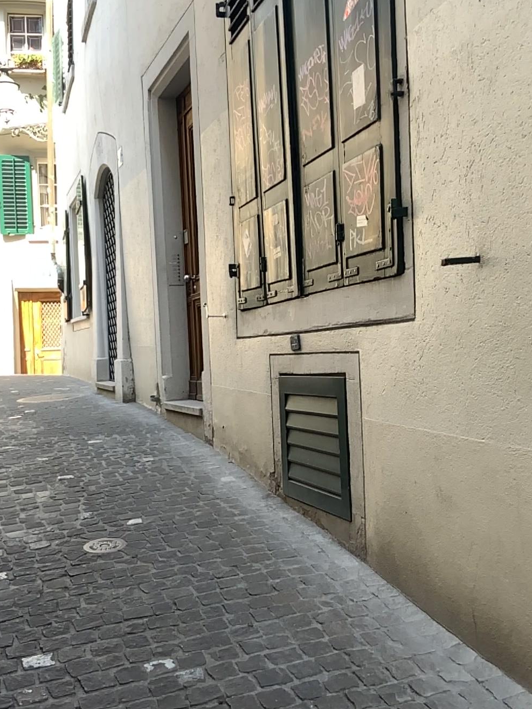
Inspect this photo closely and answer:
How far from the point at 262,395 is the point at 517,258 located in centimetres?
246

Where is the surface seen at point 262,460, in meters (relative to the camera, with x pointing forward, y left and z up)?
(4.79, 0.02, -0.59)

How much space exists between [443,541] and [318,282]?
4.58 ft

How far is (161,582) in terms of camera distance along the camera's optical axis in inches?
135

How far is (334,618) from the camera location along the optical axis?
120 inches

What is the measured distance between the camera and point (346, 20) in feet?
11.3

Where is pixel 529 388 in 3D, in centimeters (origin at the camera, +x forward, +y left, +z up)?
(242, -74, -9)

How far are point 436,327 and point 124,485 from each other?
8.35 feet

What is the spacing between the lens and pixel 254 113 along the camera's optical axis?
4.44 meters

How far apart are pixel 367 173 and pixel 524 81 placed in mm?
1063

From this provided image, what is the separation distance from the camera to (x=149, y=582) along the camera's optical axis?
3446mm

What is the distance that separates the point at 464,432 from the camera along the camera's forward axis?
275 centimetres

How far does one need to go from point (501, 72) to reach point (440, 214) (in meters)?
0.53

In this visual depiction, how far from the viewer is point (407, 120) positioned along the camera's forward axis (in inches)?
118

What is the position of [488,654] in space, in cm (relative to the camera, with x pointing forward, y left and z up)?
(270, -70, -94)

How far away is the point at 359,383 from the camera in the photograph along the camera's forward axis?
354 centimetres

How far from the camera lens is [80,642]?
9.63ft

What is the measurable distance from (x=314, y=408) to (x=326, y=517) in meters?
0.50
